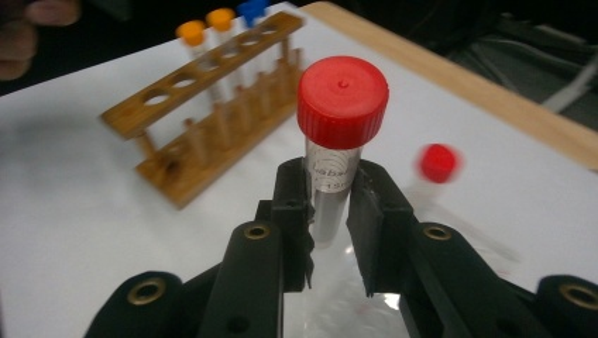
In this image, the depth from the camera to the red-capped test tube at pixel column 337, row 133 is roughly 6.1 cm.
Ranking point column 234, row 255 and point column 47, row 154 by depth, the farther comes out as point column 47, row 154.
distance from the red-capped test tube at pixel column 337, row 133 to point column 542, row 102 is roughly 171.6 cm
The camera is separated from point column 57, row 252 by 26.2 cm.
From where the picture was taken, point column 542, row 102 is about 136.0 cm away.
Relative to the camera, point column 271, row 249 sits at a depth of 6.4 cm.
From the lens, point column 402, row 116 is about 37.3 cm away.
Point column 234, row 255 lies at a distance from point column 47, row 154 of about 38.2 cm.
